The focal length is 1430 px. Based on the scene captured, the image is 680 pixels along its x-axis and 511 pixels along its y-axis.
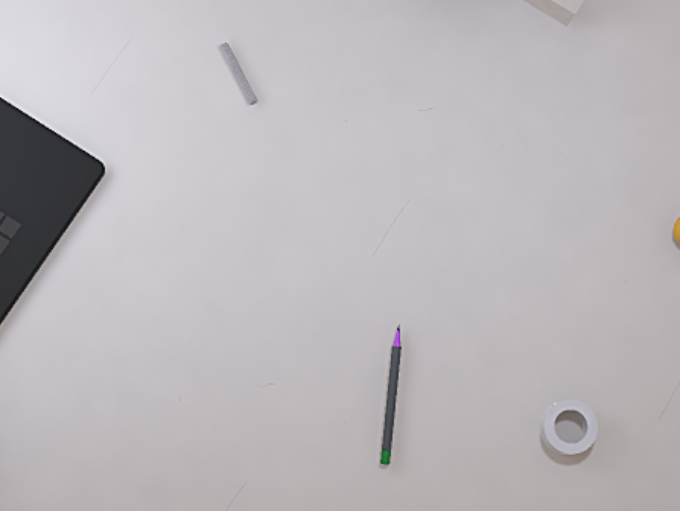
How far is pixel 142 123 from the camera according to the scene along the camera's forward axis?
1.387 metres

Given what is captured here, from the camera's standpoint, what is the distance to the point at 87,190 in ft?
4.456

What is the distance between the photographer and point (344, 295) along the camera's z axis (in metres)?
1.371

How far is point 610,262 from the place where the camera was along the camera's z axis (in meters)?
1.400

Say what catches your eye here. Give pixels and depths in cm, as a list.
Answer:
- pen (391, 400): 134.6 cm

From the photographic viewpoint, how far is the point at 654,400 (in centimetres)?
137.7

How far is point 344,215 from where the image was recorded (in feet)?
4.549
